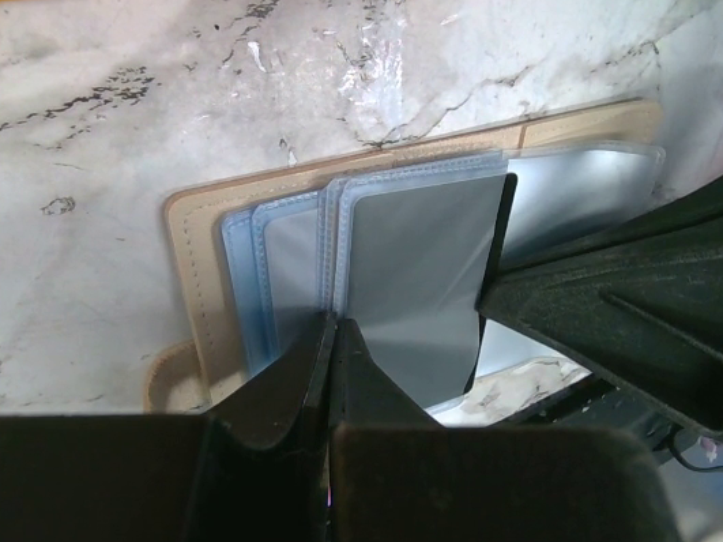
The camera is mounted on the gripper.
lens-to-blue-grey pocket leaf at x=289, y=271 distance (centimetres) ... 14
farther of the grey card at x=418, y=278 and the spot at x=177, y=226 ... grey card at x=418, y=278
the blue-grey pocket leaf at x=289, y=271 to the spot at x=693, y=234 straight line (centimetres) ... 11
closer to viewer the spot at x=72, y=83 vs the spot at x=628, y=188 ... spot at x=72, y=83
